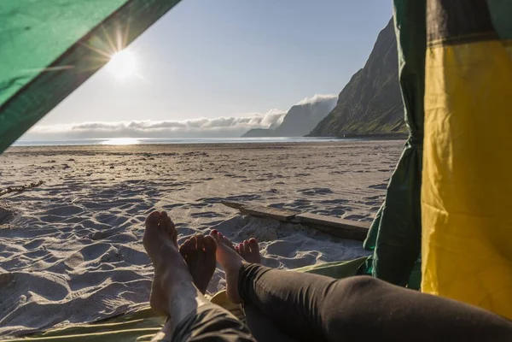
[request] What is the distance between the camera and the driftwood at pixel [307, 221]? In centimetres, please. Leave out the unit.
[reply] 301.2
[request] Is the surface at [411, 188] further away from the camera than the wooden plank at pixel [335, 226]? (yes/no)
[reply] no
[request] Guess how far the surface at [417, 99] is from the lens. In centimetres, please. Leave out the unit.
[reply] 169.1
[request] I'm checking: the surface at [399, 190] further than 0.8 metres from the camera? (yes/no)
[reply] yes
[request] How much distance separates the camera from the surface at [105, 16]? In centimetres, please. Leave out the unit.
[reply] 154.2
